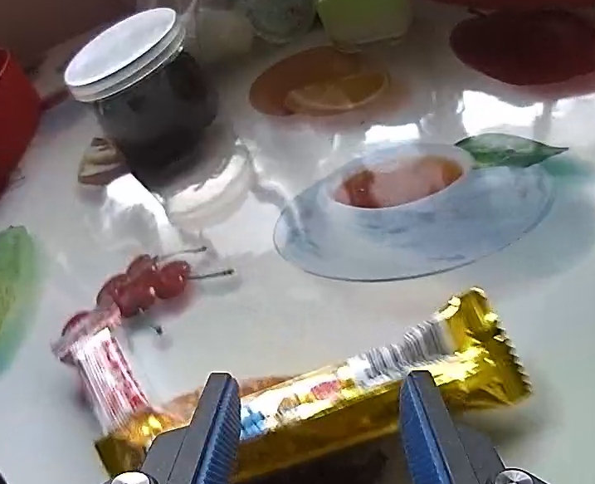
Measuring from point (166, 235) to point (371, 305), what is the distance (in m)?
0.105

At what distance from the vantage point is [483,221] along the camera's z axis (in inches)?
7.06

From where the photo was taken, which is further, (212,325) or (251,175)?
(251,175)

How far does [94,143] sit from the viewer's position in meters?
0.307

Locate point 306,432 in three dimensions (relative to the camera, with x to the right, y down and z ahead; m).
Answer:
(0.002, 0.052, 0.134)

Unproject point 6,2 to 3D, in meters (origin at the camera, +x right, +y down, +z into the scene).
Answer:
(-0.321, -0.263, 0.448)

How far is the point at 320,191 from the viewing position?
21.5 cm

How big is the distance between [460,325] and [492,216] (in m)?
0.056

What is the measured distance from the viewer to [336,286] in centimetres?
18.4

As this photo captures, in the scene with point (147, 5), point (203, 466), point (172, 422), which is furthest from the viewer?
point (147, 5)

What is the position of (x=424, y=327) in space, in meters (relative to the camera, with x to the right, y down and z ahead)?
(0.037, 0.025, 0.143)

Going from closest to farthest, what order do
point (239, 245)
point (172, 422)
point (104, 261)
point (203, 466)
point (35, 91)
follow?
1. point (203, 466)
2. point (172, 422)
3. point (239, 245)
4. point (104, 261)
5. point (35, 91)

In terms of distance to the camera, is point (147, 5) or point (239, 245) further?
point (147, 5)

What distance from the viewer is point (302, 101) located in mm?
259

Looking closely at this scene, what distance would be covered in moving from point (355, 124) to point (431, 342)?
0.126 m

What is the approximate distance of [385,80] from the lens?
0.248 metres

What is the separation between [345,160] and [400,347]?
10.5 cm

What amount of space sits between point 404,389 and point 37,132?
1.150ft

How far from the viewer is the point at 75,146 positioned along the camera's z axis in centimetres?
31.4

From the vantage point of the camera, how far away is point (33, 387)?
0.203m

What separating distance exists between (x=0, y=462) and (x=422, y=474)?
0.190 m

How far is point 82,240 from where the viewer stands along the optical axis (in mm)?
250
